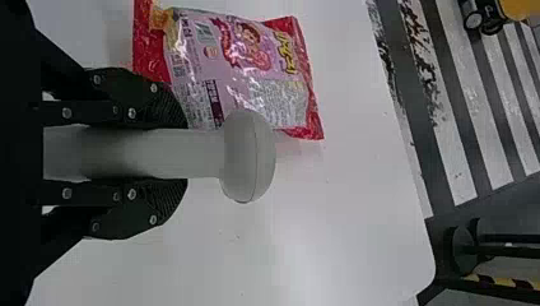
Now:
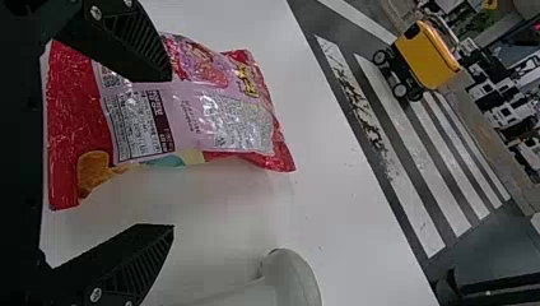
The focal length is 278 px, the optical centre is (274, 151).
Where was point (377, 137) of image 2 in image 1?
[431, 77]
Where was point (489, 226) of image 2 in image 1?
[535, 183]
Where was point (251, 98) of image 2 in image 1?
[290, 76]
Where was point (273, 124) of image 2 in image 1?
[308, 96]
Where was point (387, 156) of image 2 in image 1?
[438, 99]
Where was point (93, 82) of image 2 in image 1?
[166, 71]
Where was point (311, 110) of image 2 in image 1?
[350, 72]
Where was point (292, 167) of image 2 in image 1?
[320, 136]
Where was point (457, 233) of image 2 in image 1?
[494, 186]
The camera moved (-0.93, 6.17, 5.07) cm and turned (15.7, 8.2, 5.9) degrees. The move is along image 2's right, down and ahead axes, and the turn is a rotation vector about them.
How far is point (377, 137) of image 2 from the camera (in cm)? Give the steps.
Same point in image 1: (431, 77)
Lens distortion: small
Corrected for the turn = (431, 77) rotated by (-15.7, -8.2, -5.9) degrees = (374, 145)
Shift in y = 145 - 137 = 8 px, too small to triangulate
Depth by eye ~ 252.3 cm
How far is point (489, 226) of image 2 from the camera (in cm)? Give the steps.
Same point in image 1: (535, 183)
Lens distortion: small
Corrected for the turn = (535, 183) rotated by (-15.7, -8.2, -5.9) degrees = (485, 232)
Shift in y = 232 - 226 = 6 px, too small to triangulate
Depth by eye ~ 327.0 cm
